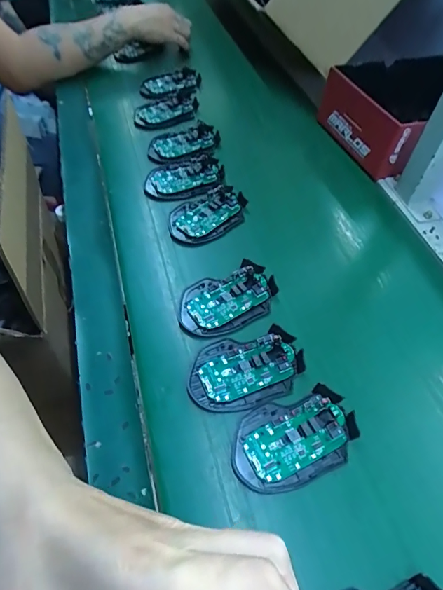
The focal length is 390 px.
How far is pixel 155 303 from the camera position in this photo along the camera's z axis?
1.476 feet

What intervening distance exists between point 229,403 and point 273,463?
2.56 inches

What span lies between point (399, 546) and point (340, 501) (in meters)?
0.053

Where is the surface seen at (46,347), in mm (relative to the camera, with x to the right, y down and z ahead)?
(-255, 76, 575)

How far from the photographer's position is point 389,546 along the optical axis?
0.314 meters

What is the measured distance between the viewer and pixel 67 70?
0.844 m

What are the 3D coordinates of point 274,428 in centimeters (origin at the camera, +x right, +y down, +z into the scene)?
(4.8, 12.0, 35.6)

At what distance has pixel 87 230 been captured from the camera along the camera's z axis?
50.5 centimetres

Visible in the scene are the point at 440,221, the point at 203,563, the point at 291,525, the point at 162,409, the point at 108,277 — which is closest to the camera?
the point at 203,563

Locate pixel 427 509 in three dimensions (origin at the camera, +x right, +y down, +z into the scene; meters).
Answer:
(0.173, 0.180, 0.331)

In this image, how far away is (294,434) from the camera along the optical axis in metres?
0.352

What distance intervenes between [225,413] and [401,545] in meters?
0.175

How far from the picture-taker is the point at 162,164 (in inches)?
23.38

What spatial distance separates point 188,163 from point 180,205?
83 mm

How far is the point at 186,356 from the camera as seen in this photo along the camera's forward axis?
40.5 cm

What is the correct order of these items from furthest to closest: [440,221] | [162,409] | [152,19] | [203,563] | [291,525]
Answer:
1. [152,19]
2. [440,221]
3. [162,409]
4. [291,525]
5. [203,563]

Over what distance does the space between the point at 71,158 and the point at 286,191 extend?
355 mm

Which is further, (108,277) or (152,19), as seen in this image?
(152,19)

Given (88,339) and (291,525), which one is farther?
(88,339)

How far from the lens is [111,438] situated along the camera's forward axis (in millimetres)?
353

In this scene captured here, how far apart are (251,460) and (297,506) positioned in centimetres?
5.1

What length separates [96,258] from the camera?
48.1cm

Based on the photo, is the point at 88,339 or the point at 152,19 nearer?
the point at 88,339
